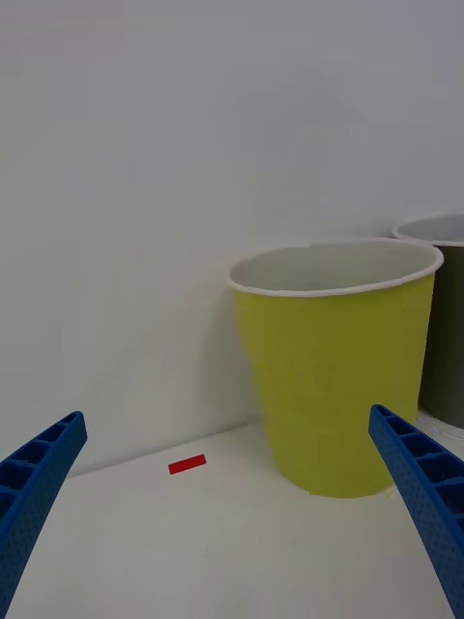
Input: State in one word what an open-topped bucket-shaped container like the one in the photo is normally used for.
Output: Storage
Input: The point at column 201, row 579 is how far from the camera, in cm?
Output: 32.9cm
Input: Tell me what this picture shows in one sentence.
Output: A yellow-green container with a white rim stands on a white surface beside a dark gray one, with a small red strip nearby and two blue gripper fingers at the edges.
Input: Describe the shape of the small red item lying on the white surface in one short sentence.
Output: It is a thin, flat rectangle.
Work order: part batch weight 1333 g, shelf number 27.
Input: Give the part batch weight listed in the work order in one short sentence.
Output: The part batch weight is 1333 g.
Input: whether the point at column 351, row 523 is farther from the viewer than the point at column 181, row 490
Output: nope
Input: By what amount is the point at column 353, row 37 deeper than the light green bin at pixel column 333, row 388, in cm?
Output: 9.7cm
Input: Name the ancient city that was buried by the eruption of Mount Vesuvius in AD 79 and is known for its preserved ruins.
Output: Pompeii
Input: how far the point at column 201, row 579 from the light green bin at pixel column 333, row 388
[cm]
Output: 20.3cm
